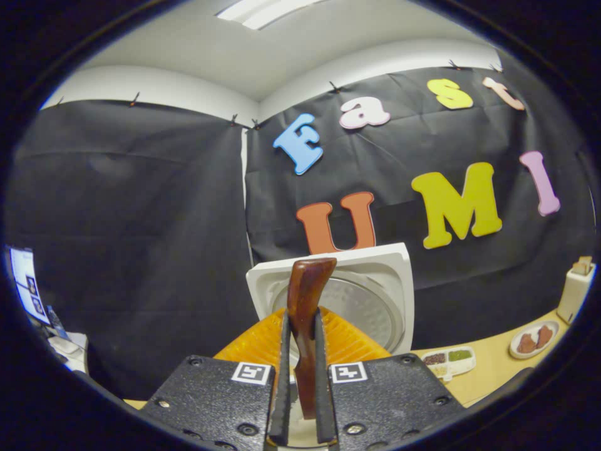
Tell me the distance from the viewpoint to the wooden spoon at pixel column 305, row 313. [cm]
Depth: 11.5 centimetres.
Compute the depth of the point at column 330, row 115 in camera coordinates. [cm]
85.9 centimetres from the camera.
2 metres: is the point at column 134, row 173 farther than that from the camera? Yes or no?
No
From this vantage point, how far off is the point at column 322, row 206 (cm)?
It's 78.8 centimetres away.
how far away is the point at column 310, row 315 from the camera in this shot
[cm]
Its depth is about 11.6 centimetres.
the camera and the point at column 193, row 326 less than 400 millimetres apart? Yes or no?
No
